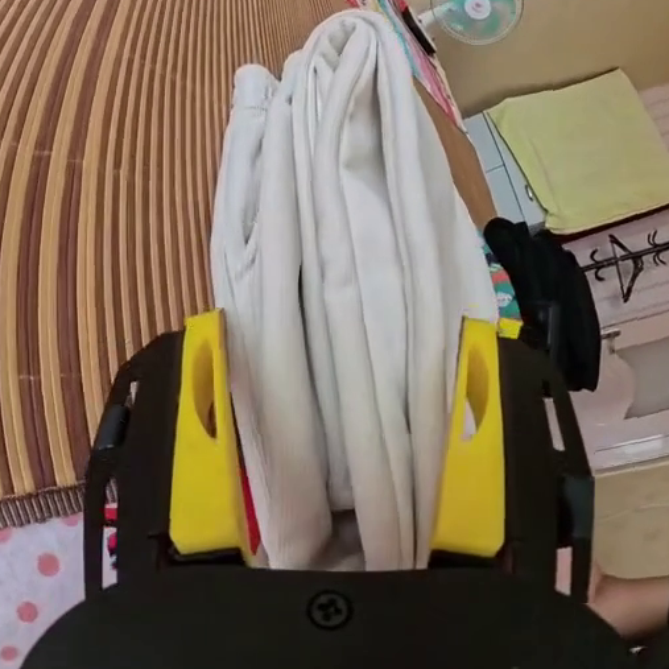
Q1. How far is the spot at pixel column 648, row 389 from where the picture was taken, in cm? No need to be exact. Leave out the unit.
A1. 193

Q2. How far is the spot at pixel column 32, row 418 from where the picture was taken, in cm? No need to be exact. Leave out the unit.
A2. 13

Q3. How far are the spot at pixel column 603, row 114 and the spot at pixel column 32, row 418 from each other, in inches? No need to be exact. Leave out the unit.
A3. 109

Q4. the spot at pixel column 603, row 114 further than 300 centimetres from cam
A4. no

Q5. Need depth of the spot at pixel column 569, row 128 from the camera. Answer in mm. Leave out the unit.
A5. 1793

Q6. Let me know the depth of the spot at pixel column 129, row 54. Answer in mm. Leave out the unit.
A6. 195

